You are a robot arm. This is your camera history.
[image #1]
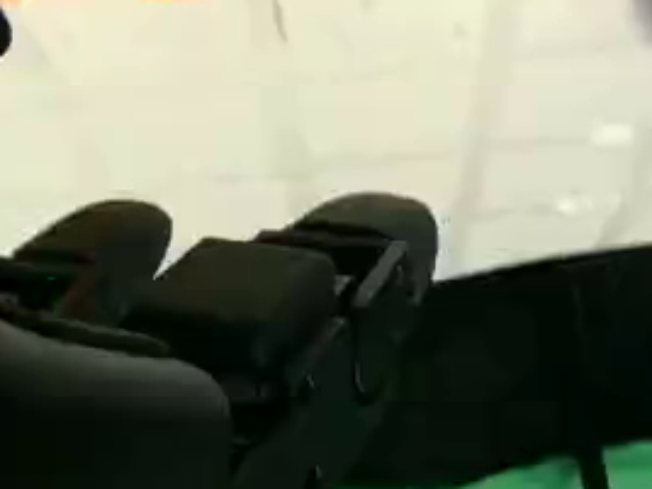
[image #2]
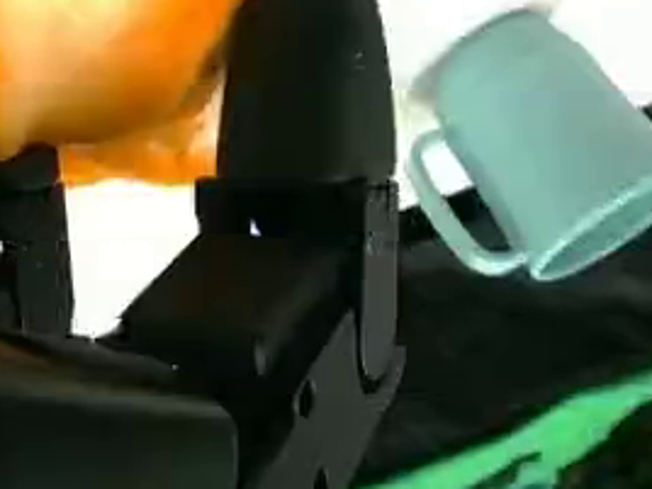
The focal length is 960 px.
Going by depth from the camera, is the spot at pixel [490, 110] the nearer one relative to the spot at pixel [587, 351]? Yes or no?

yes

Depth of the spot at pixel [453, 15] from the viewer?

381 mm

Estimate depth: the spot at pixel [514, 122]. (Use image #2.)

391 mm

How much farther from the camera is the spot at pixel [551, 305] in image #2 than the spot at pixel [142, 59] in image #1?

573 mm

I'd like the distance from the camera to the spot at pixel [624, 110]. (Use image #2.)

385 mm

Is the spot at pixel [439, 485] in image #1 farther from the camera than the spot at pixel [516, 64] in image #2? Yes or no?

yes

